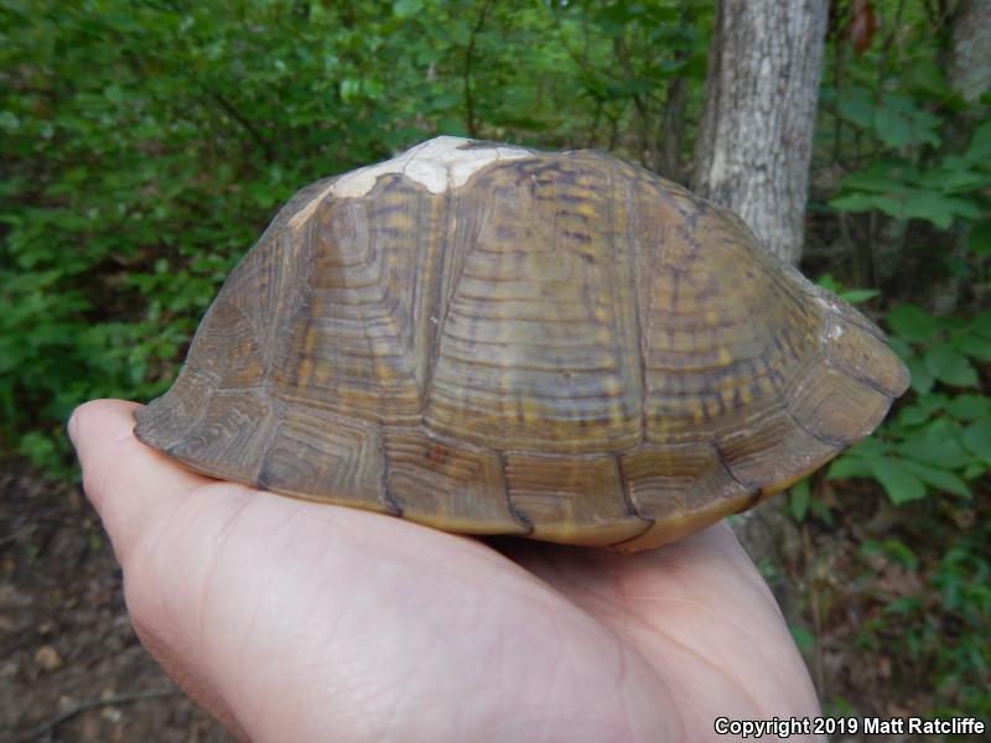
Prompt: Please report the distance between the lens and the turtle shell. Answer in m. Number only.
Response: 0.129

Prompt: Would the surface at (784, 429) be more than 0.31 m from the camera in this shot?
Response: No.

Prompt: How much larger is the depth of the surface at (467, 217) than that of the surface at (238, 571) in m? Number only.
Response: 0.021

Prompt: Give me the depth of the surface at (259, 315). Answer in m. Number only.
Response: 0.144

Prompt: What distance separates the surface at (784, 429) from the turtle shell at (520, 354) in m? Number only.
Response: 0.050

